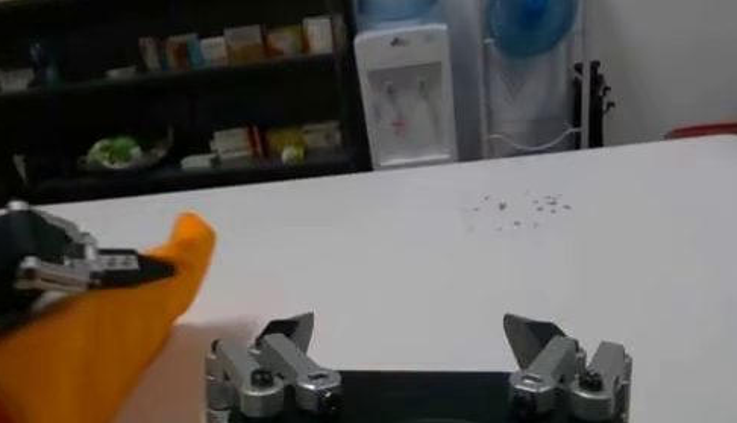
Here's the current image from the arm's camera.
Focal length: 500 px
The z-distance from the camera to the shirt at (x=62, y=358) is 0.296 metres.
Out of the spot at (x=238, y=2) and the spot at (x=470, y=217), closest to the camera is the spot at (x=470, y=217).
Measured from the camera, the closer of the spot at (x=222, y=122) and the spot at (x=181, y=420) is the spot at (x=181, y=420).
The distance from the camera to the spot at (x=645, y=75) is 1.827 metres.
